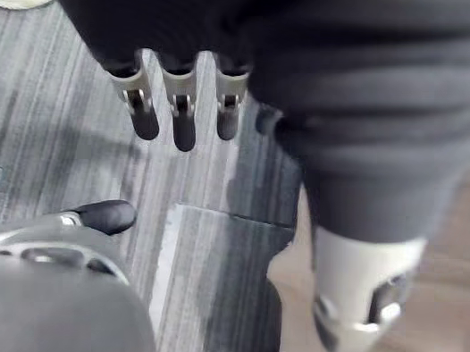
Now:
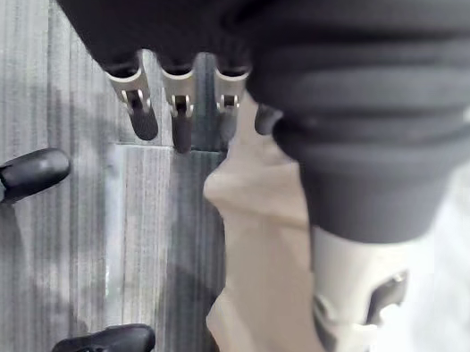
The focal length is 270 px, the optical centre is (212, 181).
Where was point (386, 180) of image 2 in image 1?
on the gripper
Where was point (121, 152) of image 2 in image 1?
[180, 211]
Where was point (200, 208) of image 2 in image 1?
[246, 279]
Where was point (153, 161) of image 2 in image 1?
[208, 224]
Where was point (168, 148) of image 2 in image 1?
[224, 214]
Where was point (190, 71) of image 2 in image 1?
on the gripper
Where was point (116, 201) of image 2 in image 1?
[168, 259]
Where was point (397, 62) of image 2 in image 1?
on the gripper
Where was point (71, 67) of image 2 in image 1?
hidden
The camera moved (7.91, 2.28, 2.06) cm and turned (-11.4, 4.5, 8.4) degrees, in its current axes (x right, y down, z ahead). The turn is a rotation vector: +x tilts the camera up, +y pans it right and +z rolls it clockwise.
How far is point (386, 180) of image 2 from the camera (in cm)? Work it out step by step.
Match in image 1: it moves with the camera, so can't triangulate
Depth by eye: about 5.3 cm
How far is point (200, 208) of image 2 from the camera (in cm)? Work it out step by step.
Match in image 1: (246, 279)
Lens distortion: small
Corrected for the turn = (246, 279) rotated by (11.4, -4.5, -8.4) degrees = (233, 217)
Parallax in x = 233 - 200 = 33 px
Pixels from centre = 233 - 212 = 21 px
Depth = (focal length * move right - pixels from centre * move ahead) / parallax = (270 * 7.91 - 21 * 2.06) / 33 = (2135.7 - 43.26) / 33 = 2092.44 / 33 = 63.4 cm
